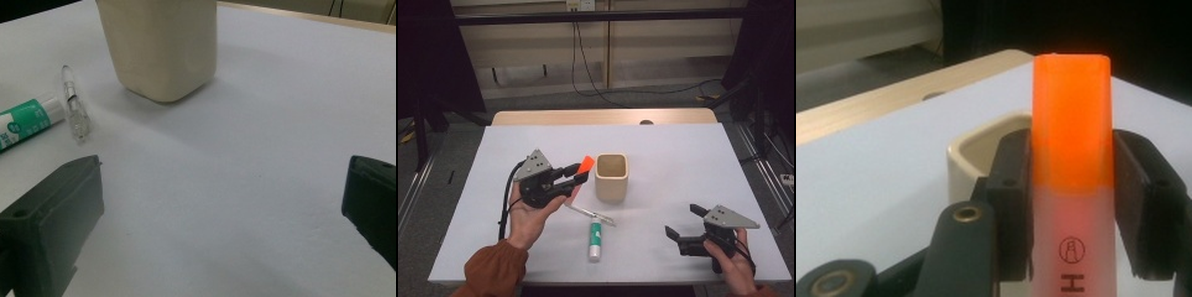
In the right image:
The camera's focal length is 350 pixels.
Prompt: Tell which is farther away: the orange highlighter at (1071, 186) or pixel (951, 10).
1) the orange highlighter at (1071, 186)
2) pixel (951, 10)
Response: 2) pixel (951, 10)

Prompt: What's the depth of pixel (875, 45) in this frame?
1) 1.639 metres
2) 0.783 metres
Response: 1) 1.639 metres

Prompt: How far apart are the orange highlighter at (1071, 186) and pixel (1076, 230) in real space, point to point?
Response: 0.011 metres

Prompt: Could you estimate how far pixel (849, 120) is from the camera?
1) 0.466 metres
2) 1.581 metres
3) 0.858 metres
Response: 1) 0.466 metres

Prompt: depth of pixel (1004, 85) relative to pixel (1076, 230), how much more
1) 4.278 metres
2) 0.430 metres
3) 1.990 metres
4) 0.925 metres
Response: 2) 0.430 metres

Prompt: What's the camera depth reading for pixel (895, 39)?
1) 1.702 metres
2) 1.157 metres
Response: 1) 1.702 metres

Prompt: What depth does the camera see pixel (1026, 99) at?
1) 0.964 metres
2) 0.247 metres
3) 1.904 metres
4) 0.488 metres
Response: 4) 0.488 metres

